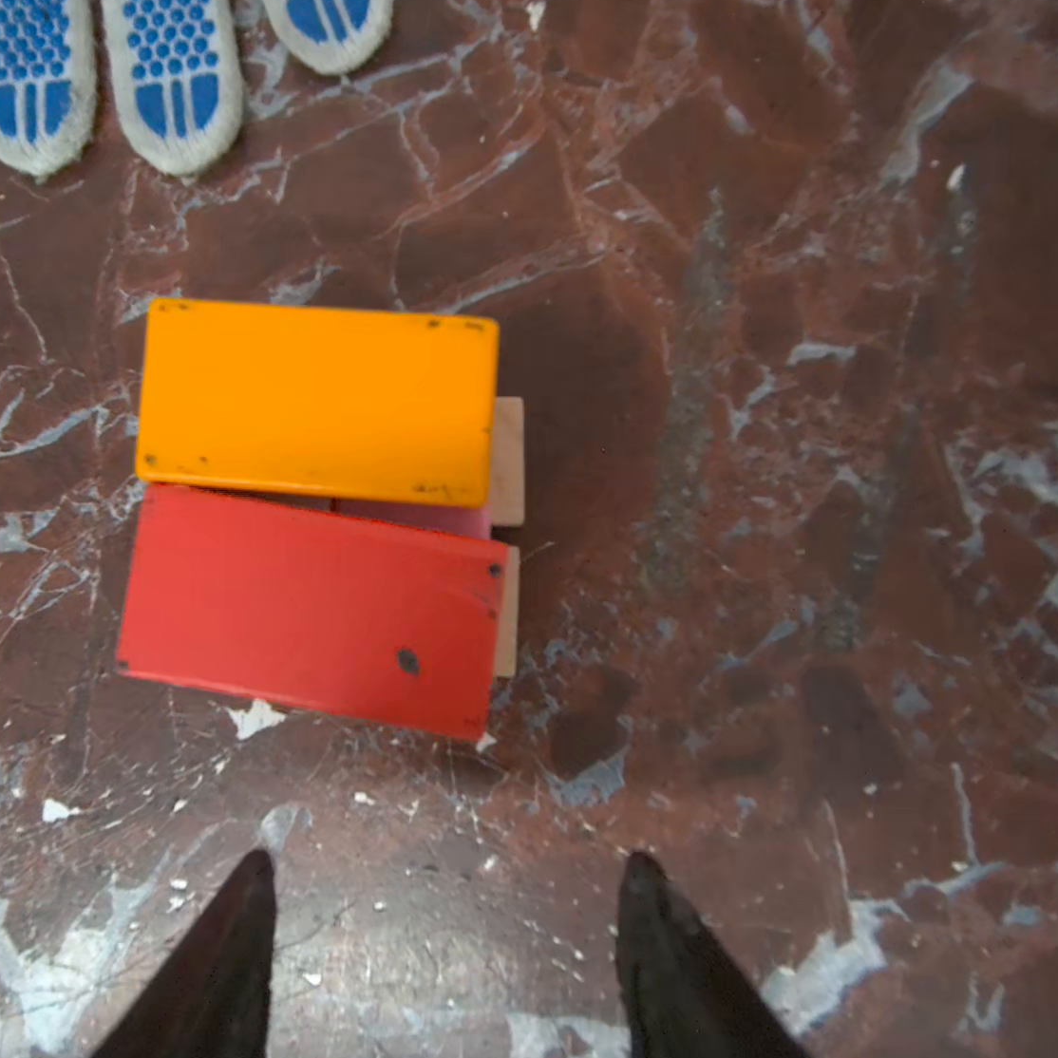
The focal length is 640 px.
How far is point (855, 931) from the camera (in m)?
0.14
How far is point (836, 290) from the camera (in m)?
0.15
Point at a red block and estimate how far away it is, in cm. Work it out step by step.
Position in the image: (294, 607)
Endpoints: (130, 578), (494, 643)
Size in the image = √((494 − 130)² + (643 − 578)²) = 370 px
Actual size ≈ 5.9 cm
Depth = focal length × actual size / size in the image = 640 × 5.9 / 370 = 10.2 cm
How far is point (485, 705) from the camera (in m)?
0.10
